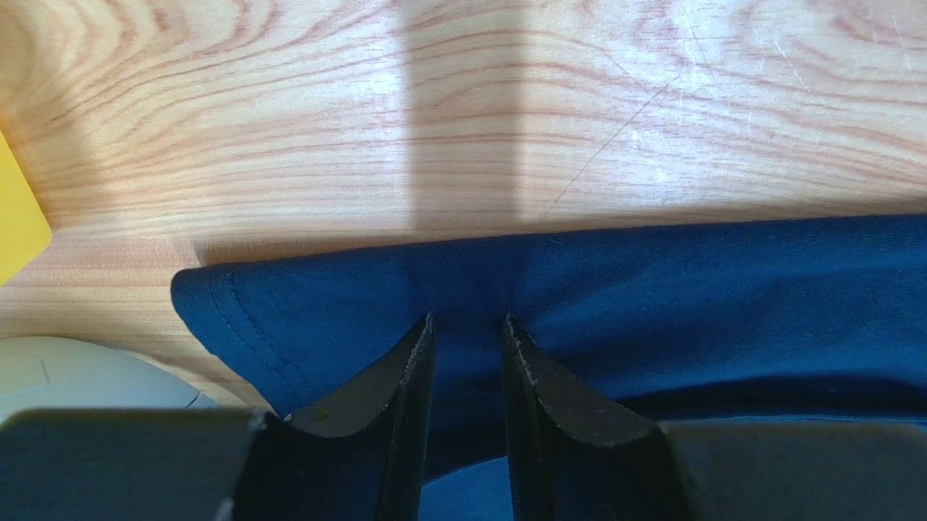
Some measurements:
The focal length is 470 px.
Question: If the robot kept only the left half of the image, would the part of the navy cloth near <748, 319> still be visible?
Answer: no

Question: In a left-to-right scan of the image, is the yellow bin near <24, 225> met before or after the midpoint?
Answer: before

